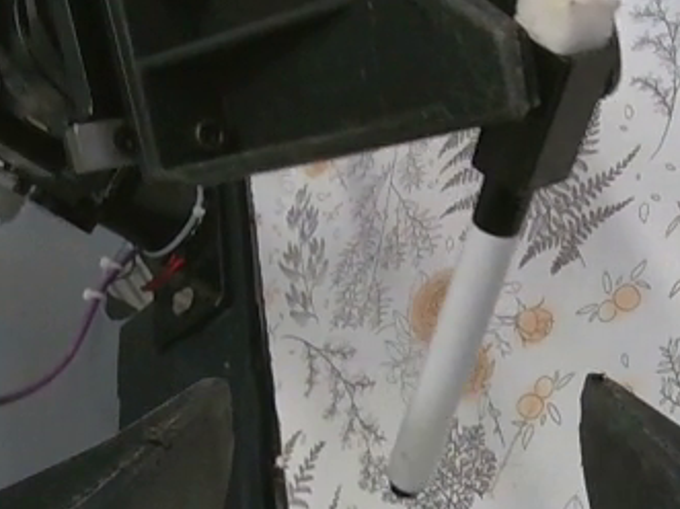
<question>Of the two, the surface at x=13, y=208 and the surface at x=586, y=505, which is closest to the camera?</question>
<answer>surface at x=586, y=505</answer>
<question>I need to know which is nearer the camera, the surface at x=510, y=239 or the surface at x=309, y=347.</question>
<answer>surface at x=510, y=239</answer>
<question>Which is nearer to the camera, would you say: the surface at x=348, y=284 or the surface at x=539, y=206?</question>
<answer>surface at x=539, y=206</answer>
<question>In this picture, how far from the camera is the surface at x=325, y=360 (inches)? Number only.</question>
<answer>17.2</answer>
